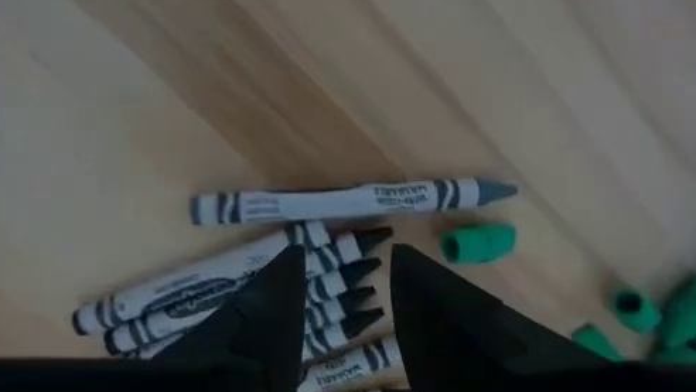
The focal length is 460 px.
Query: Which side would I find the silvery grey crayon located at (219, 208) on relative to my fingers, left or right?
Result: left
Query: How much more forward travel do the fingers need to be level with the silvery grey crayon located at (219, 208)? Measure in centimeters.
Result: 2.3
